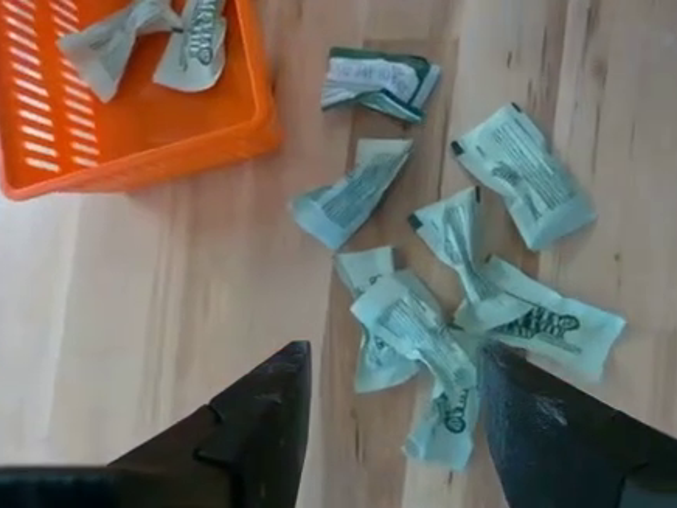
Is the basket at (78, 145) less than 90 millimeters away from the gripper tips or not? Reply YES or NO.
=> NO
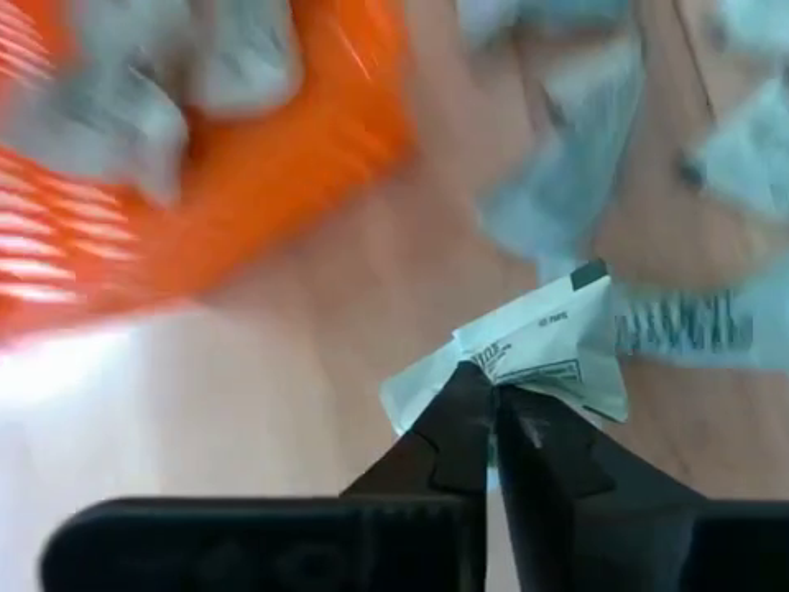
Is the basket at (61, 255) less than 50 millimeters away from the gripper tips or not? Reply YES or NO.
=> NO
